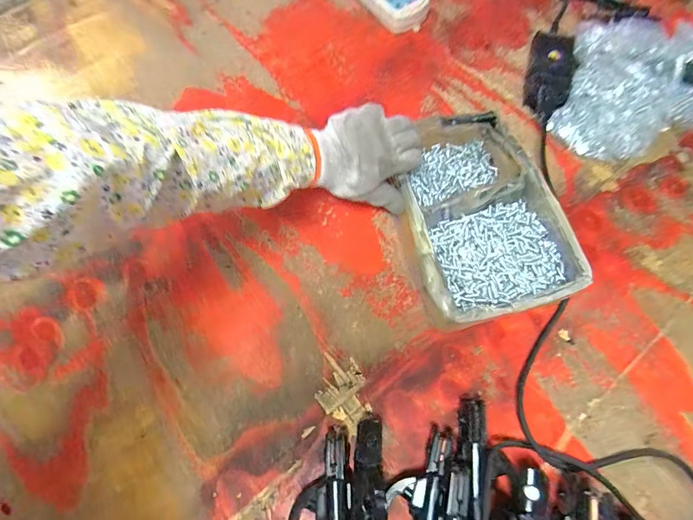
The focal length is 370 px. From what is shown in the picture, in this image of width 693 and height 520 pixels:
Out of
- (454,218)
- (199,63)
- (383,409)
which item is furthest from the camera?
(199,63)

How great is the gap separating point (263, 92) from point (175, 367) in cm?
41.5

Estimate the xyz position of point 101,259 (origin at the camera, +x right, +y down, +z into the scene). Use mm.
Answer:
(-310, 0, 466)

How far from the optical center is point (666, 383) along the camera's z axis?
1.356 ft

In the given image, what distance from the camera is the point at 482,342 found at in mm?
436

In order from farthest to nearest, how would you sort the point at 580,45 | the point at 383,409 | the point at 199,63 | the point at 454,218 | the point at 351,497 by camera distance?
the point at 199,63
the point at 580,45
the point at 454,218
the point at 383,409
the point at 351,497

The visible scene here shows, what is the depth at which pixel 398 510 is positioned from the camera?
1.248 ft

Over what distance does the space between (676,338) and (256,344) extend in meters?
0.493

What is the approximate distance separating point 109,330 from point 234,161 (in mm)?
281

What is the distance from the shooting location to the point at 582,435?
0.400 m

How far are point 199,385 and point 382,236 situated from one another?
28.6 cm

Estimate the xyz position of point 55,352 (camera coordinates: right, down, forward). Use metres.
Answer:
(-0.348, 0.110, 0.440)

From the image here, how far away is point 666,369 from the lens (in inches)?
16.48

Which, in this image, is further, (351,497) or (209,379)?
(209,379)

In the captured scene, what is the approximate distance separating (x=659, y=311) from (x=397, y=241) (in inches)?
12.76

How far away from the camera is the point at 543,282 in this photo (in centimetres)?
41.9

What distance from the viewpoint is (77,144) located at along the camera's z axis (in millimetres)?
229

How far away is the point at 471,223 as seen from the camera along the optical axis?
45.8 cm

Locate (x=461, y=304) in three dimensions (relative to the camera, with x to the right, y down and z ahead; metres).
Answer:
(0.132, 0.052, 0.423)

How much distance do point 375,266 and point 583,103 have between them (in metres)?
0.375

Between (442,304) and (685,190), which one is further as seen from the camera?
(685,190)

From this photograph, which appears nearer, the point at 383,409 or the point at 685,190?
the point at 383,409

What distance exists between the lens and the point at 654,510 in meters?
0.372
